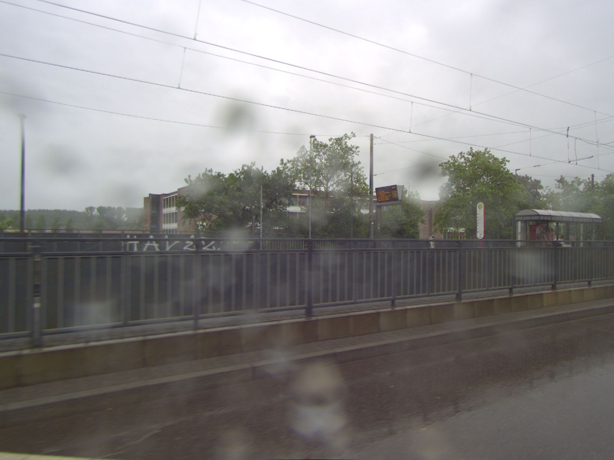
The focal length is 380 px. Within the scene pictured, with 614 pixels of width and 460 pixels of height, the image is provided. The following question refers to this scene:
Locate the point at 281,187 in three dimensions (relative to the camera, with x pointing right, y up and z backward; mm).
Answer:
(-2328, 3774, -34630)

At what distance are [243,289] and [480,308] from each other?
412cm

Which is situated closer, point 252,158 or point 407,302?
point 407,302

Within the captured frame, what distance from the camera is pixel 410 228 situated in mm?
41192

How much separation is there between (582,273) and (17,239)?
16.5m

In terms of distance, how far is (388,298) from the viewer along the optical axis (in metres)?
5.63

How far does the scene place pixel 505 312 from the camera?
6.29 m

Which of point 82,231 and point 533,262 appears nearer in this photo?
point 533,262

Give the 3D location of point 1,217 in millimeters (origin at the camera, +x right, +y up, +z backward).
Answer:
(-24994, 995, -31540)

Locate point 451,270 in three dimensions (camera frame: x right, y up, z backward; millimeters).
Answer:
(2387, -647, -6177)

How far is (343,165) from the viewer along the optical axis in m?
34.2

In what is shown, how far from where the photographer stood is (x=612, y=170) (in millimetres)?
60833

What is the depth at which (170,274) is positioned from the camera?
13.4ft

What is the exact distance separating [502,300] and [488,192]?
134 feet

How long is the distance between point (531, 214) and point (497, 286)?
2155 centimetres

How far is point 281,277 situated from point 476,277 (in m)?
3.68

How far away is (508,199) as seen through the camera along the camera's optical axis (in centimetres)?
4581

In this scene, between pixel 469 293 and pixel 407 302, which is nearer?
pixel 407 302

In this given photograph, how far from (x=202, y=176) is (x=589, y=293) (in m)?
27.9

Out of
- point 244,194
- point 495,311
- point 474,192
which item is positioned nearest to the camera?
point 495,311

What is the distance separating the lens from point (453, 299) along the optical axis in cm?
599

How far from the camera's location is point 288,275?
4.73 meters

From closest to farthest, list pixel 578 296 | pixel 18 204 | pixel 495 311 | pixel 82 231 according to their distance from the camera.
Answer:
pixel 495 311, pixel 578 296, pixel 18 204, pixel 82 231
